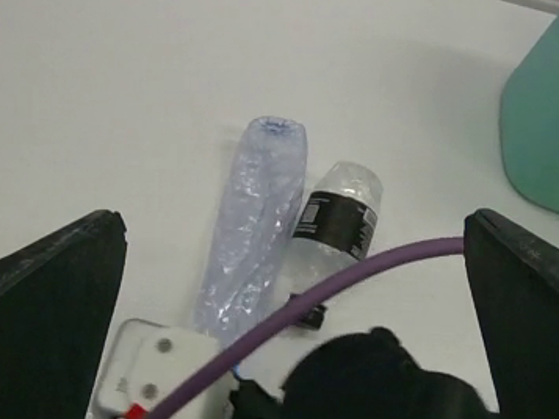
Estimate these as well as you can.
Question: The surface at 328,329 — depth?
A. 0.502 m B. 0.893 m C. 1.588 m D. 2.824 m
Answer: A

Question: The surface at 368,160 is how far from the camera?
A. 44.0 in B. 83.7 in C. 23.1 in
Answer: C

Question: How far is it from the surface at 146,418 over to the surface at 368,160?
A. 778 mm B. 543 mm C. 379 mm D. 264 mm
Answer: C

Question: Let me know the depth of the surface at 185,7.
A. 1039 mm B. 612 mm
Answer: B

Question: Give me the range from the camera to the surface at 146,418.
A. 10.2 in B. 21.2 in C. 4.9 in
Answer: A

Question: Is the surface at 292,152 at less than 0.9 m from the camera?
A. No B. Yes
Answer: B

